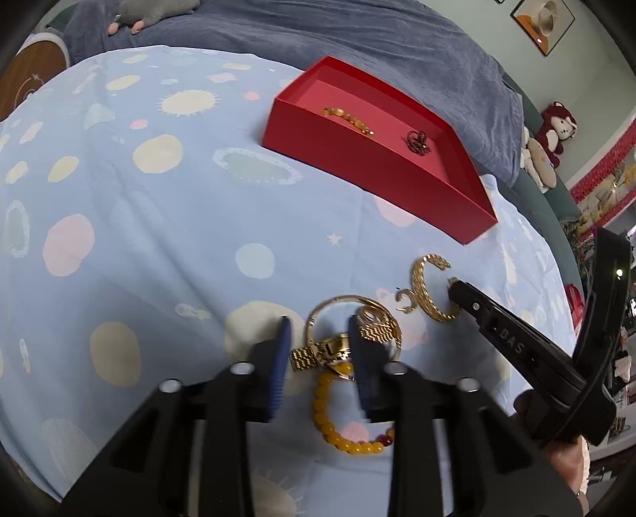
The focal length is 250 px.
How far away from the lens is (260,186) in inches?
6.79

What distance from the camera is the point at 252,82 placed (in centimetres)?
25.5

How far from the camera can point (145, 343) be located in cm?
9.6

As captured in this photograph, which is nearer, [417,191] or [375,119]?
[417,191]

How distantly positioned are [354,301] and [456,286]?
0.102 m

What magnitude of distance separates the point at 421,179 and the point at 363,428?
0.193m

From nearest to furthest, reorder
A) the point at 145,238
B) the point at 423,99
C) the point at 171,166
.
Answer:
the point at 145,238, the point at 171,166, the point at 423,99

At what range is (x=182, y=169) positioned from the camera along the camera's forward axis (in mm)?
154

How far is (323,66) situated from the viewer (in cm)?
29.8

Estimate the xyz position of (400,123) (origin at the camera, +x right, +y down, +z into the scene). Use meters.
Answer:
(0.135, -0.224, 0.346)

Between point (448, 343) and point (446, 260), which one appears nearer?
point (448, 343)

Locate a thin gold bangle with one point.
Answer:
(337, 302)

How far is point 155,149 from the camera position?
0.499ft

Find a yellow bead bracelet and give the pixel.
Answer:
[345,426]

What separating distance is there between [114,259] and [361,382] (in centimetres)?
14.5

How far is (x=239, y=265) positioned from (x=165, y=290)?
0.047m

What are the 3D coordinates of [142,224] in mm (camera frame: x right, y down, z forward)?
(-110, -21, 123)

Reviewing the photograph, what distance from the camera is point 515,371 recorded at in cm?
18.4

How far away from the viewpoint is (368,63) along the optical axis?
0.706m
